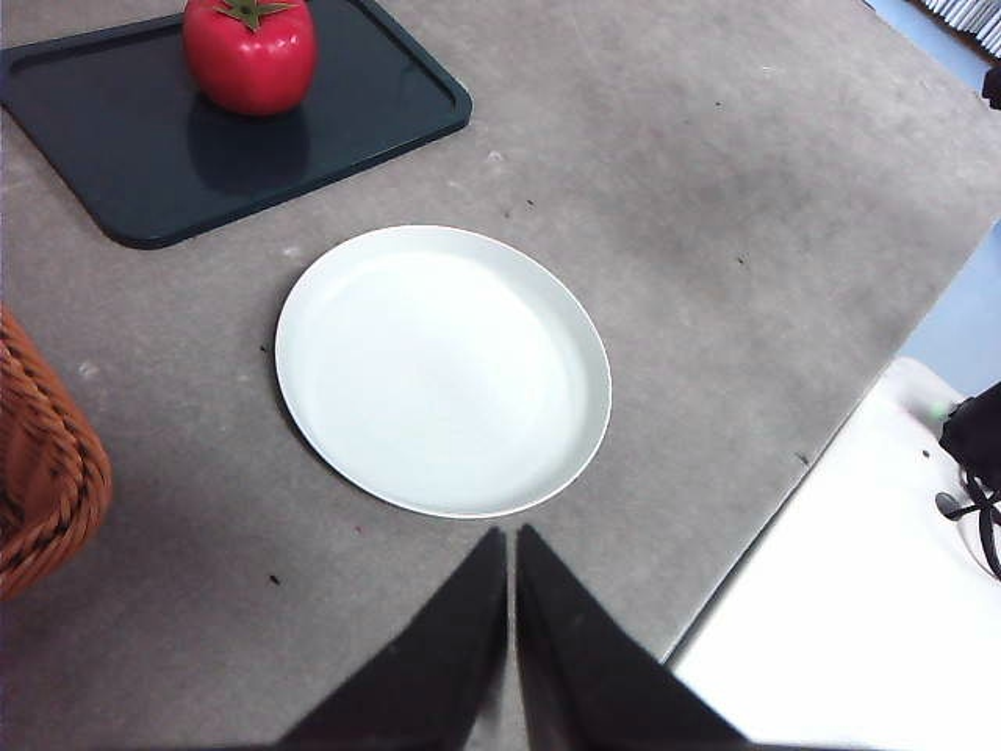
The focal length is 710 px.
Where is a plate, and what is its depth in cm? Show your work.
Position in the image: (441, 370)
Opposite edges: (280, 313), (605, 429)
Apparent span = √((605 − 280)² + (429 − 313)²) = 345 px
True span ≈ 18.9 cm
Depth = focal length × true span / apparent span = 710 × 18.9 / 345 = 38.9 cm
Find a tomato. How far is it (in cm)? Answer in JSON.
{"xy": [251, 55], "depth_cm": 41.5}
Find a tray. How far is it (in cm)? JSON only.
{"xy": [110, 155], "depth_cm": 40.6}
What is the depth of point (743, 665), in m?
0.37
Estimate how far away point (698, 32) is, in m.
0.70
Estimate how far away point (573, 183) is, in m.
0.53
